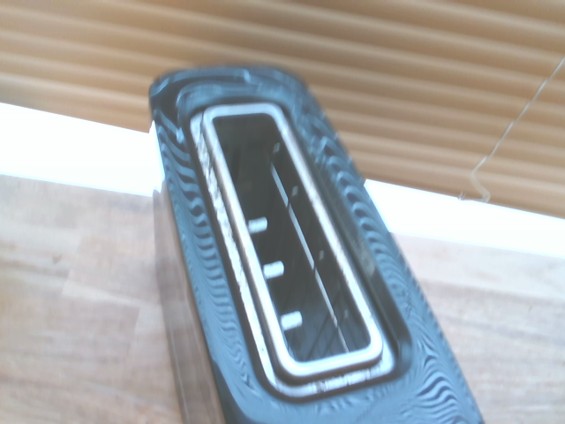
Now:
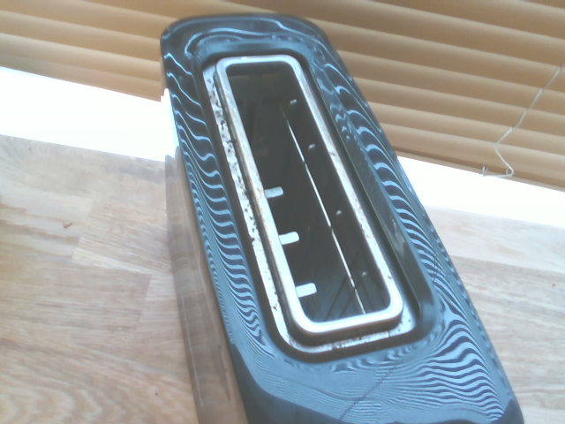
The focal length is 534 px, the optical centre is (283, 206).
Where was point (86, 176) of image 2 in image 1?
[76, 209]
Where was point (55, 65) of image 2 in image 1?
[44, 102]
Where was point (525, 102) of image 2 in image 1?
[498, 132]
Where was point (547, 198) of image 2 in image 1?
[522, 223]
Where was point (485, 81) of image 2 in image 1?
[458, 113]
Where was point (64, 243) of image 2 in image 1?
[55, 276]
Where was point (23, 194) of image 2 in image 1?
[13, 229]
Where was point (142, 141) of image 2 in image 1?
[130, 175]
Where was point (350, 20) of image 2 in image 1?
[330, 58]
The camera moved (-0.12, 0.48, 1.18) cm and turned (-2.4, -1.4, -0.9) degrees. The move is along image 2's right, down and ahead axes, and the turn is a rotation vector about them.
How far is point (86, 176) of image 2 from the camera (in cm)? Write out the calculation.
Same point in image 1: (76, 209)
Lens distortion: small
Corrected for the turn = (76, 209) rotated by (2.4, 1.4, 0.9) degrees = (91, 184)
Disparity in y = 184 - 176 = 8 px, too small to triangulate
Depth ≈ 35.3 cm
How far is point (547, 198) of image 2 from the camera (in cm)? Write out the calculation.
Same point in image 1: (522, 223)
Lens distortion: small
Corrected for the turn = (522, 223) rotated by (2.4, 1.4, 0.9) degrees = (538, 205)
Disparity in x = 538 - 547 = -9 px, too small to triangulate
Depth ≈ 40.4 cm
